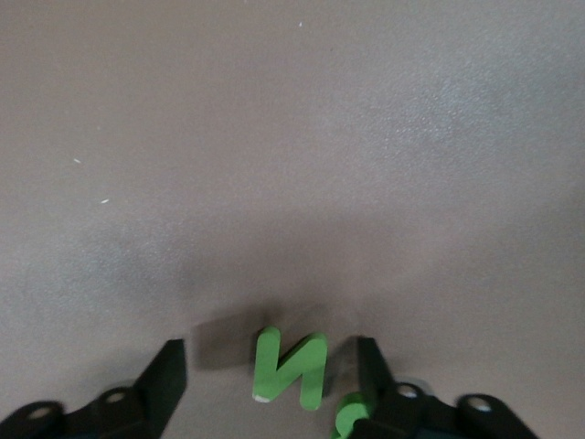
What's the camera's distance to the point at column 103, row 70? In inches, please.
The depth is 6.0 inches.
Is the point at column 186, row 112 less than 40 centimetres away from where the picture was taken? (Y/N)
Y.
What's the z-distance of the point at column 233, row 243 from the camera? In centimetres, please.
I'd estimate 15.4 centimetres.
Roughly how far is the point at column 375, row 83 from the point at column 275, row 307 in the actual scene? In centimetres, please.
About 10.4 centimetres, straight-line.
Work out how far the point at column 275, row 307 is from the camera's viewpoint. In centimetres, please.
Approximately 15.5 centimetres.
